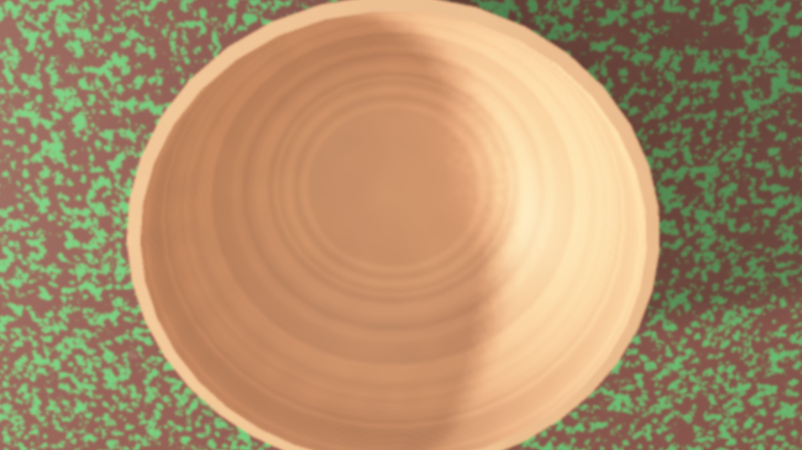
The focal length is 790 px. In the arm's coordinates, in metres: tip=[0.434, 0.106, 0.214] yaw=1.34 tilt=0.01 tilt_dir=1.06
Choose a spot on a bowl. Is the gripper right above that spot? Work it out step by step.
Bowl: at (393, 234)
Going straight down, the gripper lands at: (381, 181)
Error right in the picture ~ 0.004 m
Error up in the picture ~ -0.018 m
Picture right, in the arm's axes = (cos(yaw), sin(yaw)) = (cos(1.34), sin(1.34)) = (0.229, 0.973)
Picture up, in the arm's axes = (-sin(yaw), cos(yaw)) = (-0.973, 0.229)
Move = error right * picture right + error up * picture up = 0.004 * (0.229, 0.973) + (-0.018) * (-0.973, 0.229) = (0.018, 0.000) m
Target = tip + move = (0.434, 0.106) + (0.018, 0.000) = (0.452, 0.106) m
Length of the move = sqrt(0.018**2 + 0.000**2) = 0.018 m
Lined up (within 0.02 m)? 0.018 < 0.02, so yes
